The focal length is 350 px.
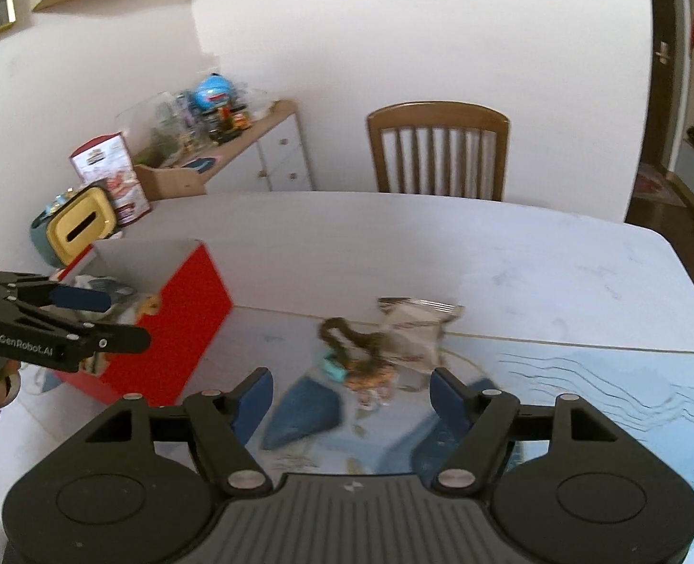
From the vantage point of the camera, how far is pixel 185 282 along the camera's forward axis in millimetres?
379

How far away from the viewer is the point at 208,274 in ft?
1.379

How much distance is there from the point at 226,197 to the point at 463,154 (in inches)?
29.06

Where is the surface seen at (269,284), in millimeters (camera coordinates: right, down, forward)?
(-108, 3, 497)

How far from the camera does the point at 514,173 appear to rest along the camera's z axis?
3.691ft

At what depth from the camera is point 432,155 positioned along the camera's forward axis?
1.082 metres

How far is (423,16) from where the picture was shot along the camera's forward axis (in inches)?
34.26

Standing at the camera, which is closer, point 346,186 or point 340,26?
point 340,26

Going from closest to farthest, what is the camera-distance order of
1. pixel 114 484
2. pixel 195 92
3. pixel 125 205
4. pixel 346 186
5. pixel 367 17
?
pixel 114 484 → pixel 125 205 → pixel 367 17 → pixel 195 92 → pixel 346 186

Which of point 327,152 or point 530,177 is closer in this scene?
point 530,177

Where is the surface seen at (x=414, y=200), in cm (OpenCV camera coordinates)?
(11.4, -14.0, 59.7)

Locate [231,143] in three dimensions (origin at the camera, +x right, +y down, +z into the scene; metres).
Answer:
(-0.343, -0.414, 0.979)

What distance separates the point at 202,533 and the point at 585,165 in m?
1.359

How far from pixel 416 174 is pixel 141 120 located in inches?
34.70

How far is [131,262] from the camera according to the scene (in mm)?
481

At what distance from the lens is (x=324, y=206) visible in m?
0.633

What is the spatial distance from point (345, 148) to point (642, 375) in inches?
46.80

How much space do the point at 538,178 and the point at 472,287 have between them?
36.47 inches

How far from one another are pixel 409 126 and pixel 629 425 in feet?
3.297

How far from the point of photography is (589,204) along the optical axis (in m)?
1.083

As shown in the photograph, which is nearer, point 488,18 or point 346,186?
point 488,18

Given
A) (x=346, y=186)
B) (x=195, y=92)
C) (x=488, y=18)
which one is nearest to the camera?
(x=488, y=18)

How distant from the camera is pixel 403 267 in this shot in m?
0.476
